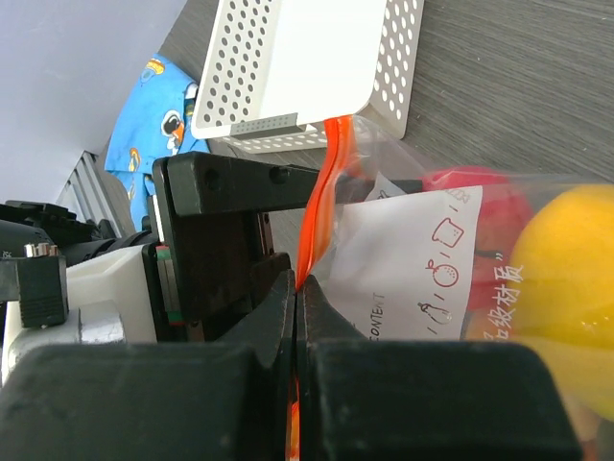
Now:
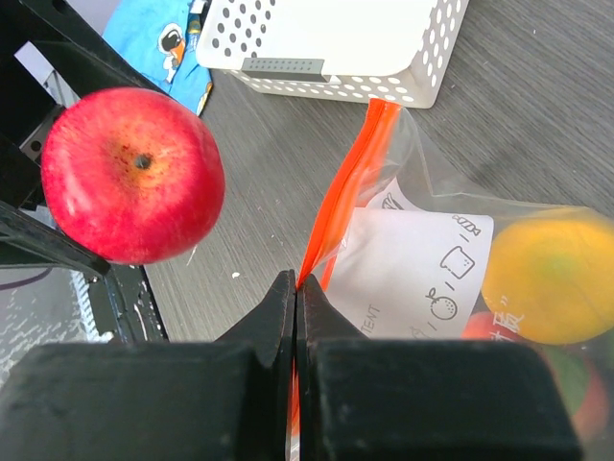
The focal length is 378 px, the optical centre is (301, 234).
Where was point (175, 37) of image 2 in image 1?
[174, 121]
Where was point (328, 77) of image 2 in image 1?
[303, 126]
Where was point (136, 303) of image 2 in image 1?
hidden
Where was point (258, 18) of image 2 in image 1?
[242, 92]
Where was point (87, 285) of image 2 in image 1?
hidden
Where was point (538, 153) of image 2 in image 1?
[505, 159]
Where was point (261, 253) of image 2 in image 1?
hidden
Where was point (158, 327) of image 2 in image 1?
hidden
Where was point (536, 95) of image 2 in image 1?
[492, 110]
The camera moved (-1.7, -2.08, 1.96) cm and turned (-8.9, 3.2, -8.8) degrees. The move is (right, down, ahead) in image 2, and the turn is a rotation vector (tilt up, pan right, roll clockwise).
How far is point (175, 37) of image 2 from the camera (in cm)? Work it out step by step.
Match in image 1: (174, 121)
Lens distortion: small
Without the rotation = (174, 121) rotated by (8.9, -3.2, 8.8) degrees = (166, 28)
Shift in x = 166 - 175 = -9 px, too small to triangulate
Estimated depth ≈ 46.7 cm
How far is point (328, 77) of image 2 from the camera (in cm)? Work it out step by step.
Match in image 1: (303, 126)
Lens distortion: small
Without the rotation = (303, 126) rotated by (8.9, -3.2, 8.8) degrees = (304, 59)
Shift in x = 304 - 328 = -24 px
Pixels from centre = 304 - 301 = 3 px
Depth = (focal length · move right - pixels from centre · move ahead) / shift = (378 · (-1.7) - 3 · 1.96) / (-24) = (-642.6 - 5.88) / (-24) = -648.48 / (-24) = 27.0 cm
